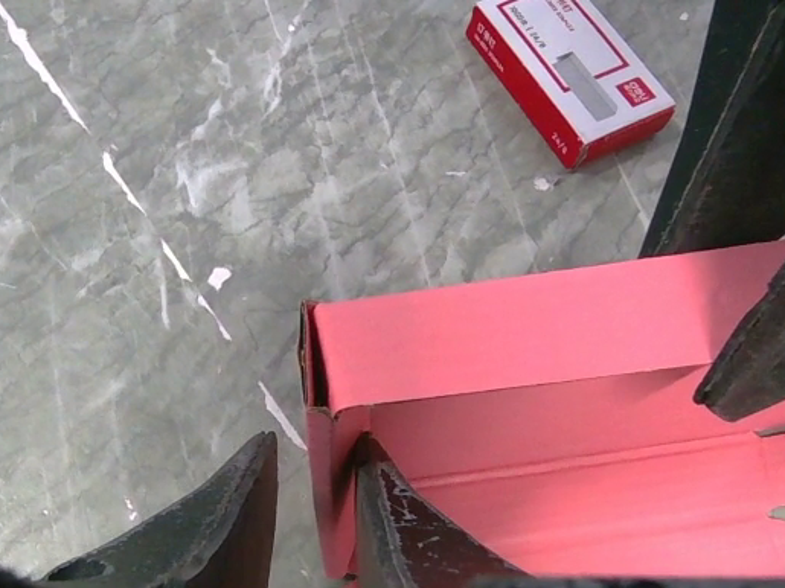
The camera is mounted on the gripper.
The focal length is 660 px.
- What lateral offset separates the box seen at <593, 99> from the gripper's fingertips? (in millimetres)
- Right by 87 millimetres.
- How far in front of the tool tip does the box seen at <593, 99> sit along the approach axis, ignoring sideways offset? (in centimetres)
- Around 12 centimetres.
